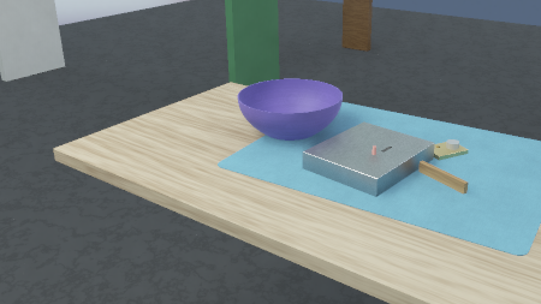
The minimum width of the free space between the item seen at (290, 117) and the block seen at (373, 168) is 1.6 in.
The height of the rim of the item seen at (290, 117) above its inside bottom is 2.8 in.
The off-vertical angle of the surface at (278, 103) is 40 degrees.
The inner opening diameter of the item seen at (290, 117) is 8.3 in.
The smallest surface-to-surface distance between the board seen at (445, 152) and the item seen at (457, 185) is 2.2 in.
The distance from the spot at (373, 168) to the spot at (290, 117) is 8.0 in.
